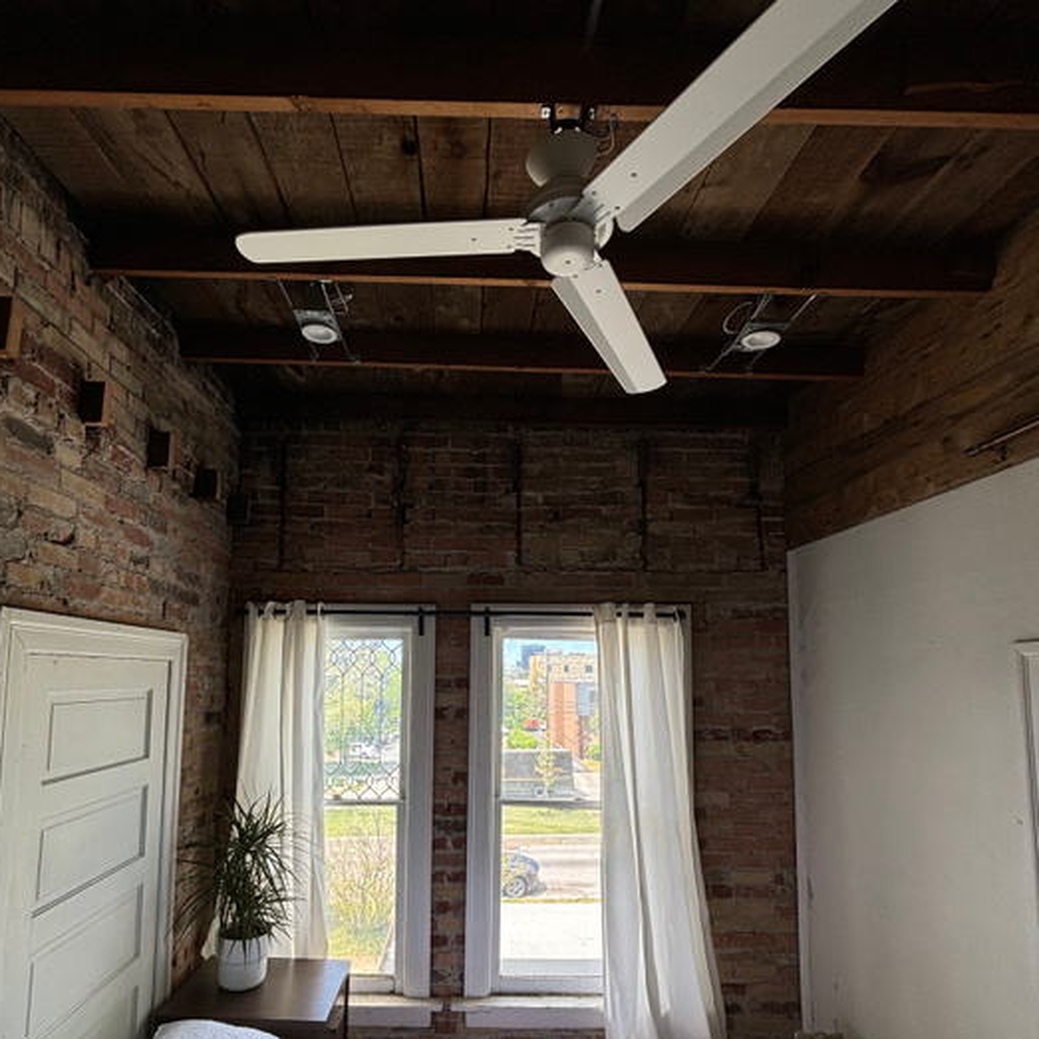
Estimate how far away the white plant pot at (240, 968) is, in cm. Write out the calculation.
Edges: (241, 939), (241, 992)
True size ~ 19.8 cm
Size in the image = 992 - 939 = 53 px
Focal length ~ 690 px
Distance = focal length * true size / size in the image = 690 * 19.8 / 53 = 257.8 cm
